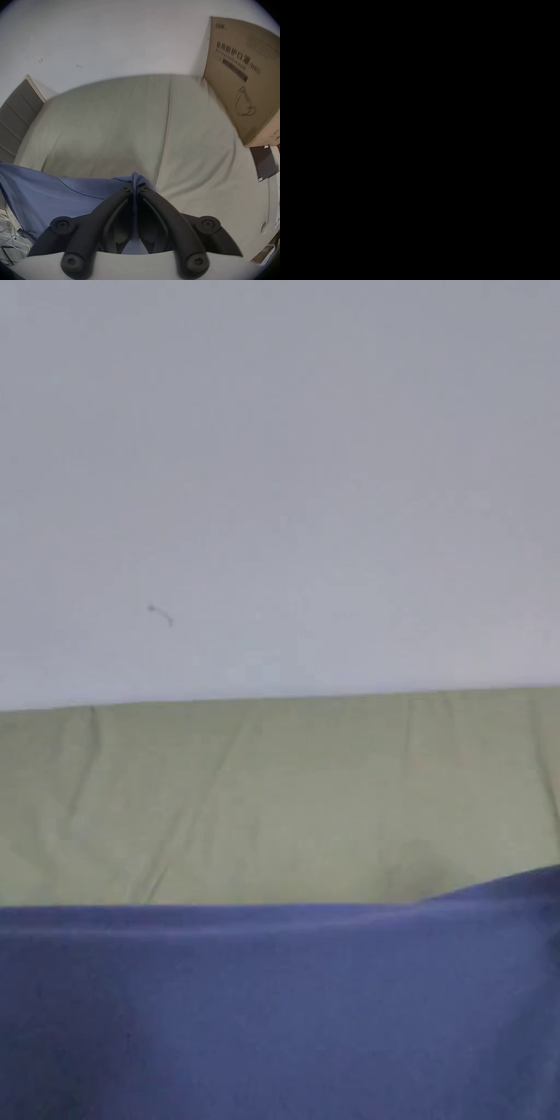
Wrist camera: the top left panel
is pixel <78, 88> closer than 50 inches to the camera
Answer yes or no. Yes
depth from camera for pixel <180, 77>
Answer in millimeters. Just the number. 592
